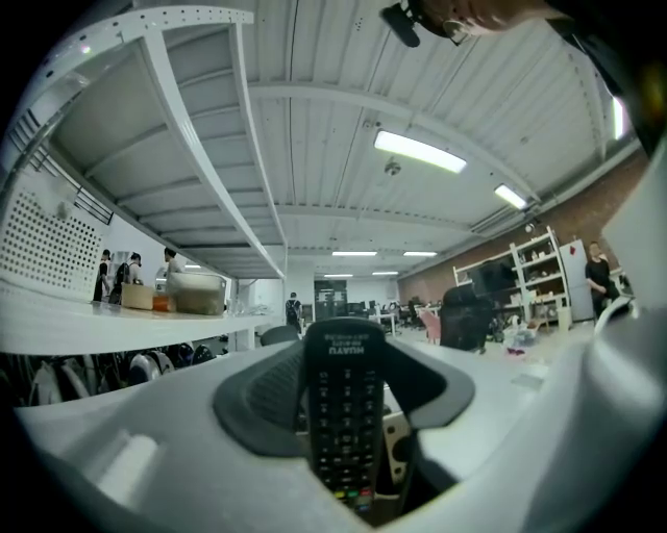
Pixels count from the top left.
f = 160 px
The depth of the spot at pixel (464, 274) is 412 centimeters.
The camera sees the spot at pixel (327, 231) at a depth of 366 centimeters.
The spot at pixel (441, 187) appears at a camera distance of 234 centimeters.
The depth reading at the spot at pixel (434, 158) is 141 centimeters.
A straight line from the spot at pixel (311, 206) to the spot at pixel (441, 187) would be 234 centimeters long.
